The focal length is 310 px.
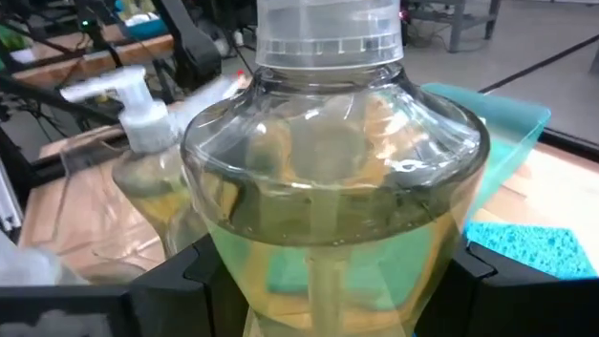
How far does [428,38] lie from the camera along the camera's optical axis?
11.708 feet

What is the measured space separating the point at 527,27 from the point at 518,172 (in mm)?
4080

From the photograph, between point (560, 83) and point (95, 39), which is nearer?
point (95, 39)

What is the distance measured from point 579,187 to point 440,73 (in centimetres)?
273.7

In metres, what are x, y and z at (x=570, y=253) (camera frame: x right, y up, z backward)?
(0.262, -0.082, -0.299)

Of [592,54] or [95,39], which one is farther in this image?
[592,54]

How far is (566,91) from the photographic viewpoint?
2232 mm

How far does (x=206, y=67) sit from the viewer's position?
0.609 meters

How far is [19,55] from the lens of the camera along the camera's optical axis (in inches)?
53.81

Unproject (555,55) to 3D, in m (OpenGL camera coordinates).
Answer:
(2.273, 1.001, -2.733)

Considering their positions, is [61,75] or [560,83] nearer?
[61,75]

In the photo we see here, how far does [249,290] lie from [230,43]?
4417 mm

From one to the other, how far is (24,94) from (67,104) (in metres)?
0.056

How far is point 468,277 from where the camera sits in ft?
0.202

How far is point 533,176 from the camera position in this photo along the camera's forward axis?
1.344 ft

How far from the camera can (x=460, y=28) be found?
3.045m

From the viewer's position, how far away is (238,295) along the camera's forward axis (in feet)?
0.254

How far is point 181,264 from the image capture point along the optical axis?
0.211 feet

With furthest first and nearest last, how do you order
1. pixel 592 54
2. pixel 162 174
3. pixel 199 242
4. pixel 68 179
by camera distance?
pixel 592 54
pixel 68 179
pixel 162 174
pixel 199 242

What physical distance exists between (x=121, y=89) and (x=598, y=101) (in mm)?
2850

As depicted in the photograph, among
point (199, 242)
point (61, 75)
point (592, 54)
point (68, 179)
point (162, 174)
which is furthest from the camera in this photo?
point (592, 54)

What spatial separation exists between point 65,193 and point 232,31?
4.264 metres

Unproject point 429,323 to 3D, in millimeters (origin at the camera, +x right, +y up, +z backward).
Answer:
(32, -38, -76)
